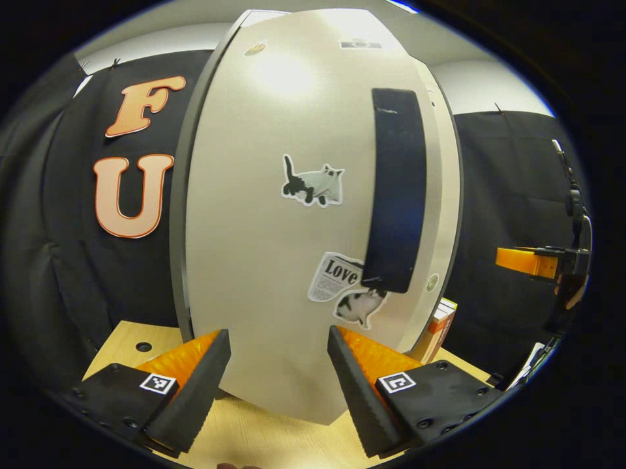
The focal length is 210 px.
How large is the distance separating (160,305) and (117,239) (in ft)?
1.044

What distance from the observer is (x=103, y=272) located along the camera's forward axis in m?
0.448

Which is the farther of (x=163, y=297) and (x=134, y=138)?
(x=163, y=297)

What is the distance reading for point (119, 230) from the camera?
18.14 inches

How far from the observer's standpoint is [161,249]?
1.786 feet

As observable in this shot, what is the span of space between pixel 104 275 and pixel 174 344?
0.392m

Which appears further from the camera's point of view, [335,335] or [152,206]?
[152,206]

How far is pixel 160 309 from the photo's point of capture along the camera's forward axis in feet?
1.860

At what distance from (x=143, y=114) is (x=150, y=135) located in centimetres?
12.5

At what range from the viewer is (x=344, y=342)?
11.7 cm

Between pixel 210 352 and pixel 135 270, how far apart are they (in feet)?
2.250

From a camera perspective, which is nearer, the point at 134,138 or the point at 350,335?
the point at 350,335

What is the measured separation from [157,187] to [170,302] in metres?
0.462

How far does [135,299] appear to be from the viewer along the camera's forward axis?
20.49 inches

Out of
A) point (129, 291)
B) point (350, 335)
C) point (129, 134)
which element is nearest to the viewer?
point (350, 335)

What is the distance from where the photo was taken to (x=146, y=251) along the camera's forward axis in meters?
0.521

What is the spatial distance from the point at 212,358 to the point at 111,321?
90.9 cm

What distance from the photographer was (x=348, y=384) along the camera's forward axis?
8.1 centimetres

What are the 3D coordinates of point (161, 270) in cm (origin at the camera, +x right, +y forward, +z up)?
(-50.1, 55.4, -13.7)

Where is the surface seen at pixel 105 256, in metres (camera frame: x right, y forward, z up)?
(-0.708, 0.450, -0.089)

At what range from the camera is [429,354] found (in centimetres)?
41.1

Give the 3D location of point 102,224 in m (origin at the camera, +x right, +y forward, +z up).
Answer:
(-0.693, 0.425, 0.044)

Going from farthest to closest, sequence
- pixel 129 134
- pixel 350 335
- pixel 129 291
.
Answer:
pixel 129 291 > pixel 129 134 > pixel 350 335
